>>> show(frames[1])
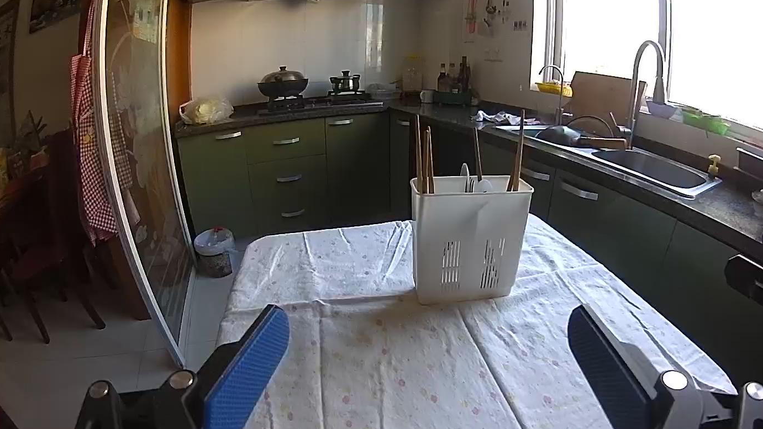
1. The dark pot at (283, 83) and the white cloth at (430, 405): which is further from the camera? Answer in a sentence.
Of the two, the dark pot at (283, 83) and the white cloth at (430, 405), the farther is the dark pot.
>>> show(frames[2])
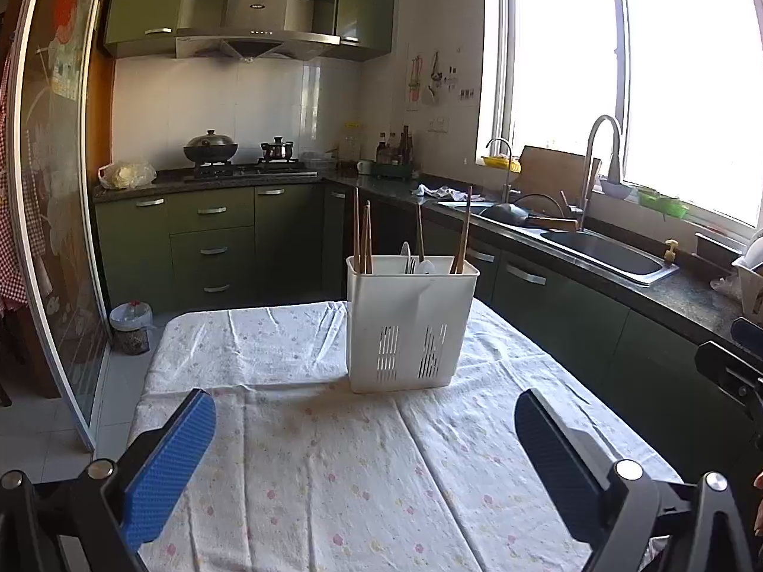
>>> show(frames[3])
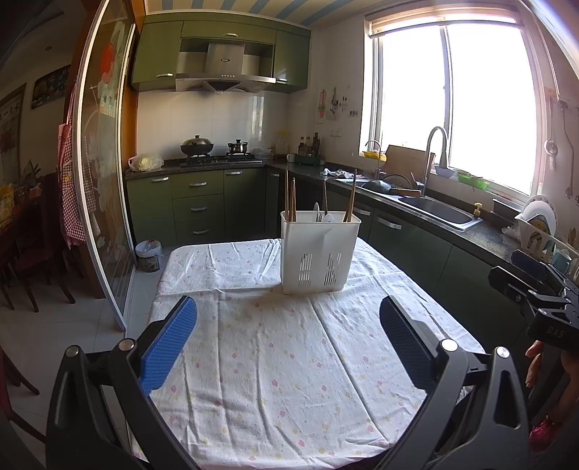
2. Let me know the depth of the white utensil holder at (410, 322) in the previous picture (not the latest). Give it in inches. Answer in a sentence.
Measured from the camera, the white utensil holder at (410, 322) in the previous picture (not the latest) is 15.8 inches away.
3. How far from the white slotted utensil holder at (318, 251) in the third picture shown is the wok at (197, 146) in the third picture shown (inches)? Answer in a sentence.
The distance of the wok at (197, 146) in the third picture shown from the white slotted utensil holder at (318, 251) in the third picture shown is about 71.4 inches.
